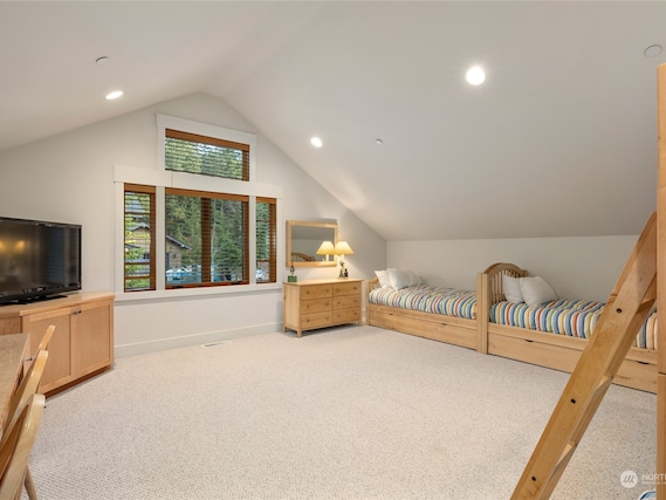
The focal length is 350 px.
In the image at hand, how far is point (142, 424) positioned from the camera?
7.71 ft

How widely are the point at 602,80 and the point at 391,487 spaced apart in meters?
2.90

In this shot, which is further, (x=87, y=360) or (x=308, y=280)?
(x=308, y=280)

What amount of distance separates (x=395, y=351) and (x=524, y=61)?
2.97 metres

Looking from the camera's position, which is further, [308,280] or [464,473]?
[308,280]

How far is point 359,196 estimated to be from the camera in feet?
17.0

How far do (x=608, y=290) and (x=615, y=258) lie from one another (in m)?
0.37

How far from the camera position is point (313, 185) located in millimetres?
5343

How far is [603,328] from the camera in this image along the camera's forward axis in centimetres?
99

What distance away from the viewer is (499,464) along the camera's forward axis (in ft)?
6.23

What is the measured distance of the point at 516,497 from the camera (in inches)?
43.5

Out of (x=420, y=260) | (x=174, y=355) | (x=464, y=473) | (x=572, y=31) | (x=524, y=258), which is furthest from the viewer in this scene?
(x=420, y=260)

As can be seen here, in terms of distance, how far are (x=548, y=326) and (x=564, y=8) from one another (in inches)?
104

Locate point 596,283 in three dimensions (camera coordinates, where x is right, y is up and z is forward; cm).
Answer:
(297, -38, 399)

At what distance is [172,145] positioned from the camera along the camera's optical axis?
4.23 metres

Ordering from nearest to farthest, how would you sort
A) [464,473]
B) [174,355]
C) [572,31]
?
[464,473]
[572,31]
[174,355]

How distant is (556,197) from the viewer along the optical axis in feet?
11.8

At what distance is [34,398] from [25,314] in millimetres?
2223

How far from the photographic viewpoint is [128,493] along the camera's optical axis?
1.69 m

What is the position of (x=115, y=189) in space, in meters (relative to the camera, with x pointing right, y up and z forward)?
(-2.33, 0.65, 3.78)

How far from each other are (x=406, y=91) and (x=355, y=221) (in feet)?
9.27

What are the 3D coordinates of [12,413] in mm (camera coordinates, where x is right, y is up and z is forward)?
(-1046, -534, 1149)

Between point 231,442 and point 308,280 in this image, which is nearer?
point 231,442
